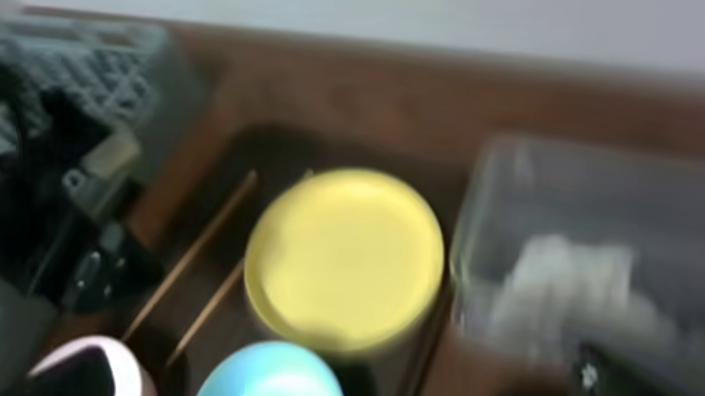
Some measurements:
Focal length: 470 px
### closer one? the surface at (280, 338) / the surface at (581, 312)
A) the surface at (581, 312)
B) the surface at (280, 338)
A)

### In this picture, how far from the camera is the surface at (10, 372)?
A) 115 centimeters
B) 43 centimeters
C) 190 centimeters
D) 70 centimeters
B)

### How far into the scene is the surface at (52, 330), counting from the camera?
A) 97 centimeters
B) 431 centimeters
C) 46 centimeters
D) 204 centimeters
C)

### Tell me the distance from the camera to the surface at (578, 316).
A) 54 centimeters
B) 35 centimeters
B)

